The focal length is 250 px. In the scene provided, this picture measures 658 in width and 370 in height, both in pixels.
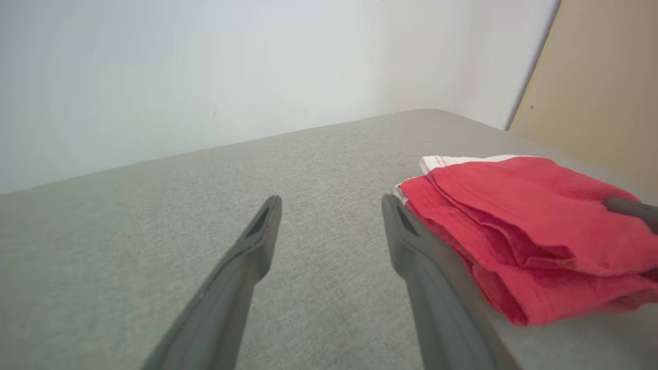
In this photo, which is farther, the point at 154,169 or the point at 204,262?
the point at 154,169

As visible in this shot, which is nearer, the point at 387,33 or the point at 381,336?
the point at 381,336

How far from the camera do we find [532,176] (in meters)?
0.237

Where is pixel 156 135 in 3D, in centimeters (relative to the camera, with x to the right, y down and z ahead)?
(-31.2, -11.1, 44.3)

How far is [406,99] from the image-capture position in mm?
724

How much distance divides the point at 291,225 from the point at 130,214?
5.69 inches

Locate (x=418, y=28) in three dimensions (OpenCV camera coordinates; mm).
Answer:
(228, -432, 625)

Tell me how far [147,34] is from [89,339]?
17.19 inches

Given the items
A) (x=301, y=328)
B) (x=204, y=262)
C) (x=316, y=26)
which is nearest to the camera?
(x=301, y=328)

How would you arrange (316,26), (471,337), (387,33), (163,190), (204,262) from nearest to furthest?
1. (471,337)
2. (204,262)
3. (163,190)
4. (316,26)
5. (387,33)

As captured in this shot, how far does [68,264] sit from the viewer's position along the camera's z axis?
167 millimetres

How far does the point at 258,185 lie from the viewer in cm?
25.9

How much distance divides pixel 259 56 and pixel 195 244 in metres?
0.417

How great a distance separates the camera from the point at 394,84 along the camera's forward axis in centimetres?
67.4

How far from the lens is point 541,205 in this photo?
7.60 inches

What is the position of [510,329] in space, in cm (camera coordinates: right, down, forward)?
(12.0, 8.8, 16.0)

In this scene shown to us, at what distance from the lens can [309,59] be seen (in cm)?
52.6

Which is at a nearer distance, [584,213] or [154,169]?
[584,213]

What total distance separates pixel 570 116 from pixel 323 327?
1224 millimetres

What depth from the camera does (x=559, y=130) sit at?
3.083ft

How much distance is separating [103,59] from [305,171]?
367 mm

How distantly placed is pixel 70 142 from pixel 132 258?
364 millimetres

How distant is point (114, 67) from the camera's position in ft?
1.206
